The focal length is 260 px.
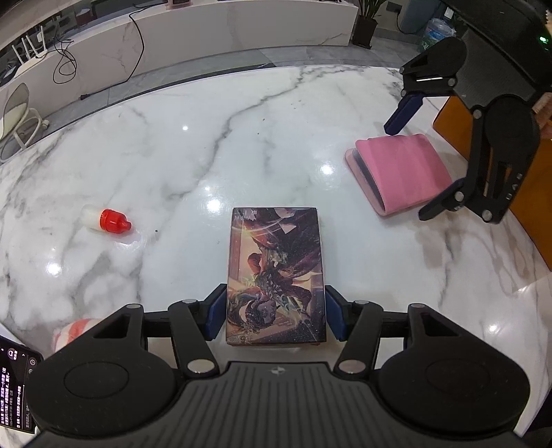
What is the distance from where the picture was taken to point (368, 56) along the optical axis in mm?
1259

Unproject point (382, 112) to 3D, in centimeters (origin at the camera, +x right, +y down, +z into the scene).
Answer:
(13.3, -15.1, 28.2)

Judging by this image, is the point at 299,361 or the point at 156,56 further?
the point at 156,56

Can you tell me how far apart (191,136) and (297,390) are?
0.23m

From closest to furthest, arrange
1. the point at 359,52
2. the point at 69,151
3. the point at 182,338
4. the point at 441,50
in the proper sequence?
the point at 182,338 → the point at 441,50 → the point at 69,151 → the point at 359,52

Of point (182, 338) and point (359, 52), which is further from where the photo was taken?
point (359, 52)

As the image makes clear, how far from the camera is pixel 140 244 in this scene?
174 mm

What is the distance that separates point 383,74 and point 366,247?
0.33 metres

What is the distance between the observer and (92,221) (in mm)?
164

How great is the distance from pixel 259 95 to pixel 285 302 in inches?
9.37

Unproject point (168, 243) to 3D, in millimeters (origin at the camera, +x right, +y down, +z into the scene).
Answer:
(-80, 10, 177)

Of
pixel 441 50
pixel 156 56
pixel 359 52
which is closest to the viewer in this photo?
pixel 441 50

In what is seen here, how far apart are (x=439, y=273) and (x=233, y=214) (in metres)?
0.18

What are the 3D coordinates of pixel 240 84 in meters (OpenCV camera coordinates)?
(-0.044, -0.178, 0.276)

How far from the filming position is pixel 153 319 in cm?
8.9

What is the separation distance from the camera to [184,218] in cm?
18.8

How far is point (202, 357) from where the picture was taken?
65 mm

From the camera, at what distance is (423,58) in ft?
0.55

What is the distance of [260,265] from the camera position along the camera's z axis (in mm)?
144

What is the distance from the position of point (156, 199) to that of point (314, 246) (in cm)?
13.2

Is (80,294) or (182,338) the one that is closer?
(182,338)

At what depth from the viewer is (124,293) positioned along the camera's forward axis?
15.6cm

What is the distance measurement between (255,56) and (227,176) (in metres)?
1.21
